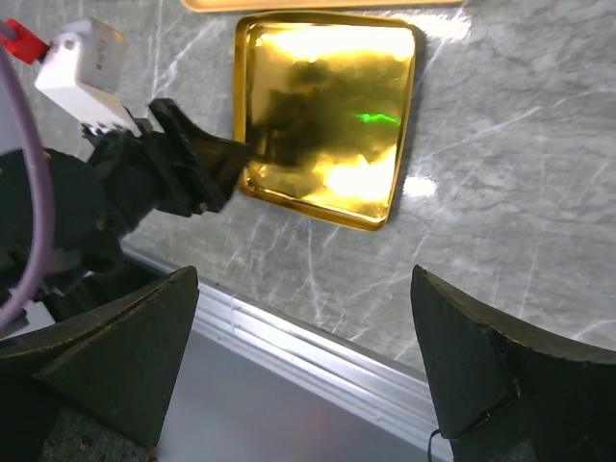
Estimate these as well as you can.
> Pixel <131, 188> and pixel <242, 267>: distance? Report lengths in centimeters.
approx 22 cm
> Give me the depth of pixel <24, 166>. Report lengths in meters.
0.19 m, roughly.
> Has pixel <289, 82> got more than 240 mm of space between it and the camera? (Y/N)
Y
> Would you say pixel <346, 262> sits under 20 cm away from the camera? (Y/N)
N
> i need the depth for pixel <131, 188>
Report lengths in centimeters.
27 cm or so.
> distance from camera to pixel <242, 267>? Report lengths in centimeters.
Roughly 47 cm from the viewpoint.
